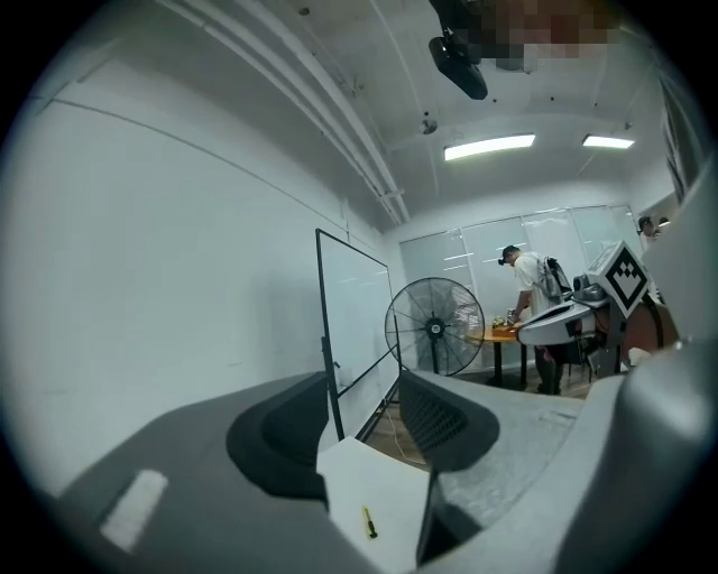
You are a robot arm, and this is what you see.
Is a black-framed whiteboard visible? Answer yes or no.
yes
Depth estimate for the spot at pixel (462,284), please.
2.37 m
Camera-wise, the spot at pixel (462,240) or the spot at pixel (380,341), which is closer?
the spot at pixel (380,341)
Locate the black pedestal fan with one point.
(434,329)
